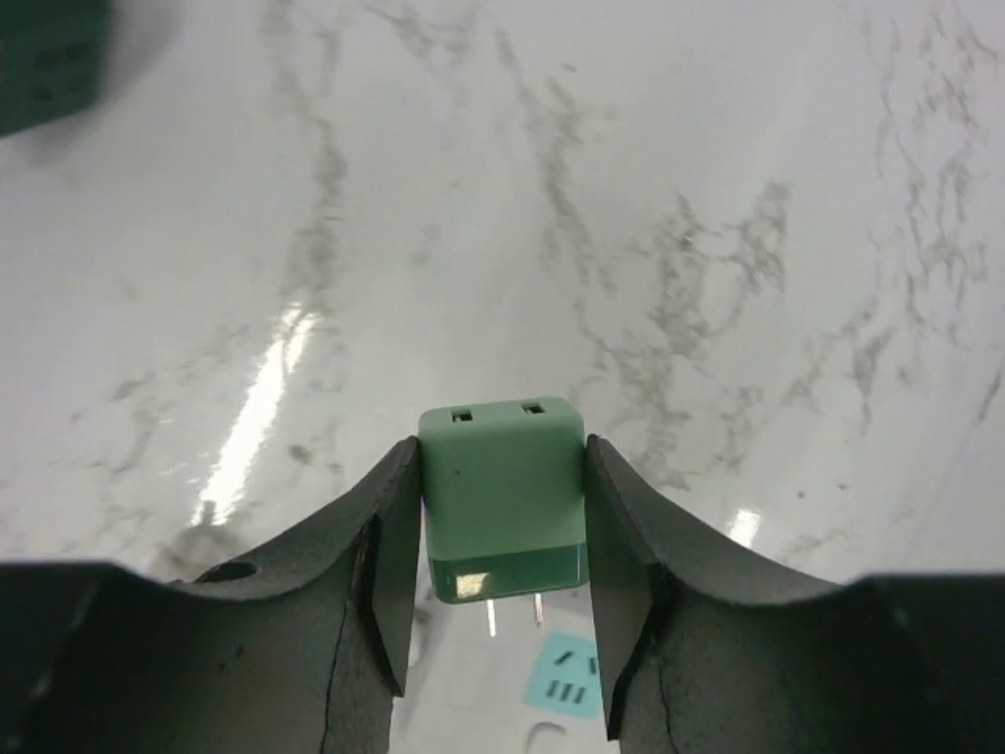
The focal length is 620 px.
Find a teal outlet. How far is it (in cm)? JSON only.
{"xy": [562, 687], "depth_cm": 25.6}
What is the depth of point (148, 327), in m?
0.245
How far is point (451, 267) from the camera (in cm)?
26.1
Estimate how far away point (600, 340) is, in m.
0.275
